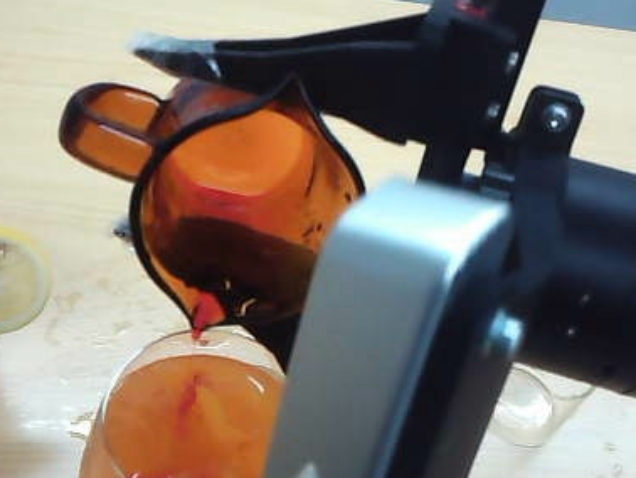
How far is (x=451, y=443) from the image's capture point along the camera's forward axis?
0.398ft

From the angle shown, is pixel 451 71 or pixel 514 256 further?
pixel 451 71

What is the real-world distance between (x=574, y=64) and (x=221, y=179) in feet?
2.375

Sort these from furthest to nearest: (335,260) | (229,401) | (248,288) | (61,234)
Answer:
(61,234) → (229,401) → (248,288) → (335,260)

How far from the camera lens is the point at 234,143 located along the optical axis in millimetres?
187

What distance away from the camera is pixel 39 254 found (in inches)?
14.81

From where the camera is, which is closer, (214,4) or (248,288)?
(248,288)

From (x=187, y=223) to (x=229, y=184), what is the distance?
1.6cm

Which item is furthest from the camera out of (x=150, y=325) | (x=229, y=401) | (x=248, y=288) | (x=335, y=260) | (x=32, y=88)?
(x=32, y=88)

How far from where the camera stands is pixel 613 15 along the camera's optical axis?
226.2cm

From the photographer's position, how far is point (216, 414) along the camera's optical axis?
0.247 m

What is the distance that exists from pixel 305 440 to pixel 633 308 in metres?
0.101

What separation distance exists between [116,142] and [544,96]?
10.4 centimetres

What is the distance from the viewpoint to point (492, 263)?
119 millimetres

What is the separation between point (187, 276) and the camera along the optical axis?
20.6 centimetres

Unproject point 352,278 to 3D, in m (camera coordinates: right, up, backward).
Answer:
(0.005, -0.006, -0.112)

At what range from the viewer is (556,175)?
0.182 m

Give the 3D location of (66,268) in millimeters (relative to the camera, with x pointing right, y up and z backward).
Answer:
(-164, -19, -498)

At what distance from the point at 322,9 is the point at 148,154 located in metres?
0.643

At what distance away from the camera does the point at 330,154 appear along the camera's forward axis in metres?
0.187

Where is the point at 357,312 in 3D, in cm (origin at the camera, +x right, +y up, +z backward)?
(0.6, -1.1, -11.1)

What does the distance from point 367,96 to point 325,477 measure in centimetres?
9.4
